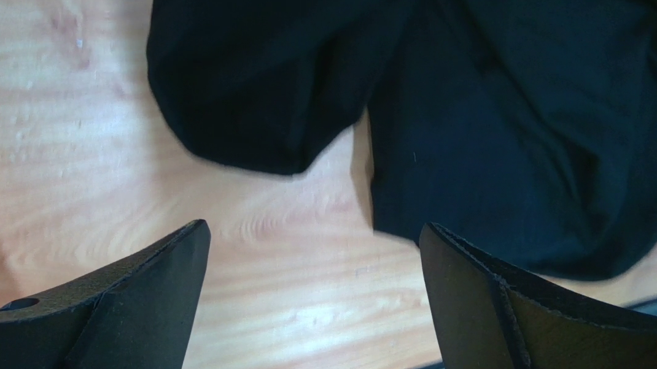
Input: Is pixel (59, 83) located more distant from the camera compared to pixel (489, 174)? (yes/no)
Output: No.
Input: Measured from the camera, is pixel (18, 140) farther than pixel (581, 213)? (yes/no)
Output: No.
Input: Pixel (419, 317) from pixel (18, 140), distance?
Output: Around 11.9 inches.
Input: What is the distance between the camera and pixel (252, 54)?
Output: Around 6.9 inches.
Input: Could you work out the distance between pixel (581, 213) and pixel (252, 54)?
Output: Around 11.8 inches.
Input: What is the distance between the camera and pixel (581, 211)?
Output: Around 13.1 inches.
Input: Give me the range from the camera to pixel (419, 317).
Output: Around 13.2 inches.
